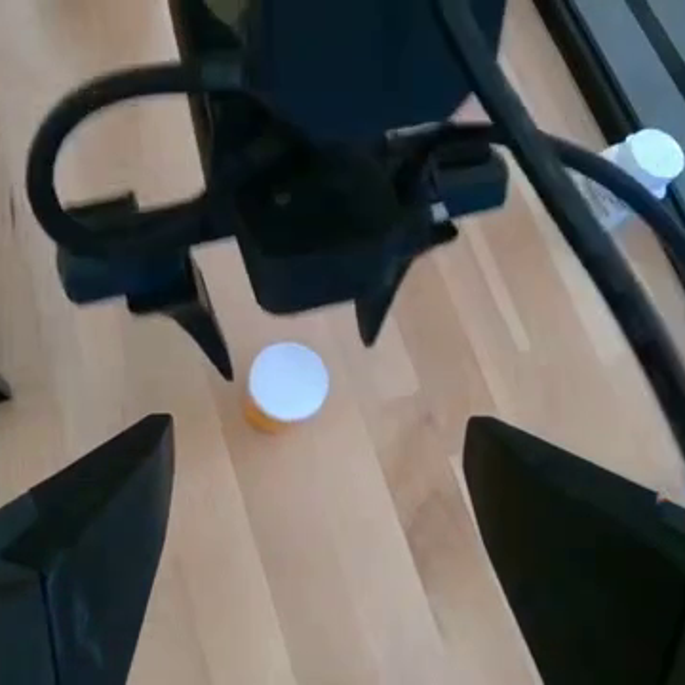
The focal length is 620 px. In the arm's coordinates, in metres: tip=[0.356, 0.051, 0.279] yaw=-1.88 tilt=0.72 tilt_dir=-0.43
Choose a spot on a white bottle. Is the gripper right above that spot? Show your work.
White bottle: pixel (647, 155)
Where the gripper would land: (230, 524)
Offset right in the image ≈ 0.284 m
Offset up in the image ≈ 0.244 m
Image right, in the arm's axes = (cos(yaw), sin(yaw)) = (cos(-1.88), sin(-1.88)) = (-0.304, -0.953)
Image up, in the arm's axes = (-sin(yaw), cos(yaw)) = (0.953, -0.304)
Move = offset right × image right + offset up × image up = 0.284 × (-0.304, -0.953) + 0.244 × (0.953, -0.304) = (0.146, -0.345) m
New position = tip + move = (0.356, 0.051) + (0.146, -0.345) = (0.502, -0.294) m
Length of the move = √(0.146² + (-0.345)²) = 0.375 m
Lined up (within 0.02 m)? 0.375 ≥ 0.02, so no
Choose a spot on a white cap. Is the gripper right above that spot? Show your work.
White cap: pixel (288, 377)
Where the gripper would land: (230, 524)
Offset right in the image ≈ 0.027 m
Offset up in the image ≈ 0.076 m
Image right, in the arm's axes = (cos(yaw), sin(yaw)) = (cos(-1.88), sin(-1.88)) = (-0.304, -0.953)
Image up, in the arm's axes = (-sin(yaw), cos(yaw)) = (0.953, -0.304)
Move = offset right × image right + offset up × image up = 0.027 × (-0.304, -0.953) + 0.076 × (0.953, -0.304) = (0.064, -0.049) m
New position = tip + move = (0.356, 0.051) + (0.064, -0.049) = (0.420, 0.002) m
Length of the move = √(0.064² + (-0.049)²) = 0.081 m
Lined up (within 0.02 m)? 0.081 ≥ 0.02, so no
